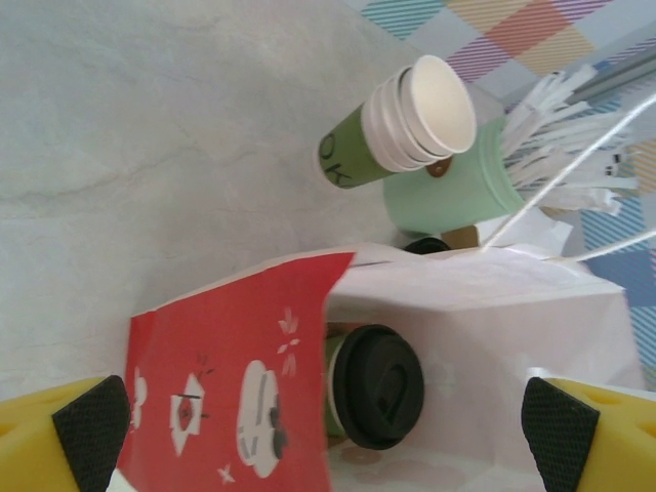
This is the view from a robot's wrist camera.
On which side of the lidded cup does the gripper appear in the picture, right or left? Left
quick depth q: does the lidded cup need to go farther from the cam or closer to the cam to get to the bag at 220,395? Closer
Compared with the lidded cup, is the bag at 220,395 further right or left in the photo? Left
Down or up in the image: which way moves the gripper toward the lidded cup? Down
